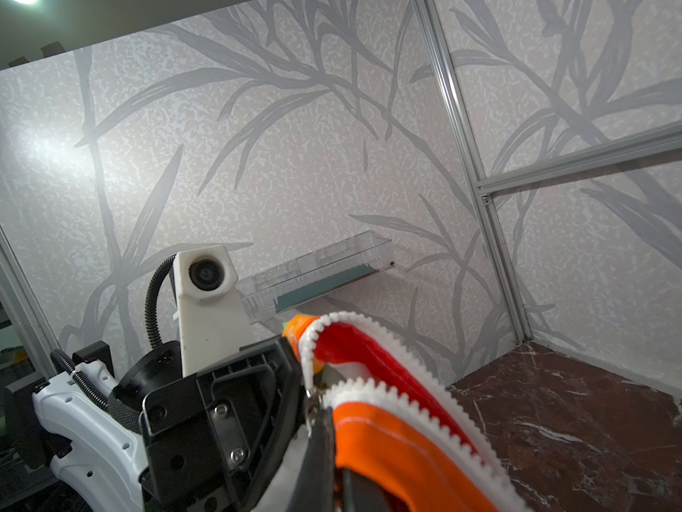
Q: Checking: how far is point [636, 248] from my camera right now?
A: 49.1 cm
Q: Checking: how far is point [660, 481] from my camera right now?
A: 38.2 cm
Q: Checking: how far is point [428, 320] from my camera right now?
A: 75.5 cm
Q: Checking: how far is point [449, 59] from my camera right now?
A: 69.9 cm
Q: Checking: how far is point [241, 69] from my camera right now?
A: 63.3 cm
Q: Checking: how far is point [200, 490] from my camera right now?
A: 14.0 cm
